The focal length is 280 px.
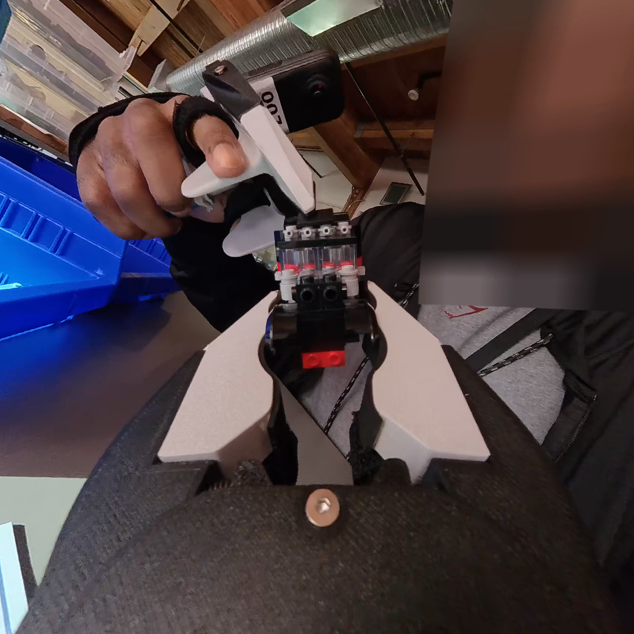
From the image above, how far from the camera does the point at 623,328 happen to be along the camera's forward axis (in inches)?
8.99

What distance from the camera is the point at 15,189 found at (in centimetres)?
25.7

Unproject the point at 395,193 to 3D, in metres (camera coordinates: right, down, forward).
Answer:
(1.225, -1.925, 4.398)

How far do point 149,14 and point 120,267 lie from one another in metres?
6.519

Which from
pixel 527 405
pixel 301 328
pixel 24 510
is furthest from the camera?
pixel 527 405

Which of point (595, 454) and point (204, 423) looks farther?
point (595, 454)

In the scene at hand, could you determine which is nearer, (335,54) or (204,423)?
(204,423)

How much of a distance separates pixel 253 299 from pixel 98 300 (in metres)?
0.154

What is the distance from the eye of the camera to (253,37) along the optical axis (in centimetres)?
248.4

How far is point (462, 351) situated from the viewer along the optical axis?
0.300 metres

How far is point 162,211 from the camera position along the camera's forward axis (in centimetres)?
18.3

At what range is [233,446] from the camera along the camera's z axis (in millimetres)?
65

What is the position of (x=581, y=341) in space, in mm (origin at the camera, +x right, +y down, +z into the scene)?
(221, 21, 231)

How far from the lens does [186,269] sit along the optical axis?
0.295 meters

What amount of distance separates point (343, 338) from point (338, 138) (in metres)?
4.826

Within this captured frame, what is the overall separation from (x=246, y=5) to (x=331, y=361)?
4332 mm

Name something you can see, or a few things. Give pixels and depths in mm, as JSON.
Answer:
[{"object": "partly built lego vehicle", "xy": [318, 295], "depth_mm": 103}]

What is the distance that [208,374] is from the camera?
8.3cm
